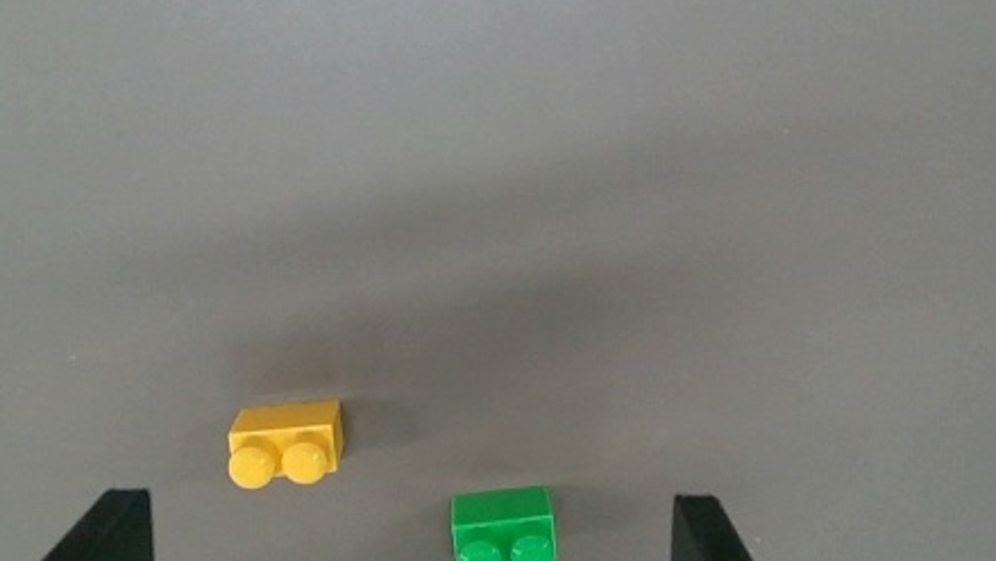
Query: Held up as a printed transparency and seen from its printed side, which side of the green brick at x=507, y=523 would the yellow block at x=275, y=441 be on, right or left?
A) left B) right
Result: A)
Query: Suppose a coordinate system puts the green brick at x=507, y=523 at a higher x than the yellow block at x=275, y=441. Toward which image side, left or right, does x increase?
A) right B) left
Result: A)
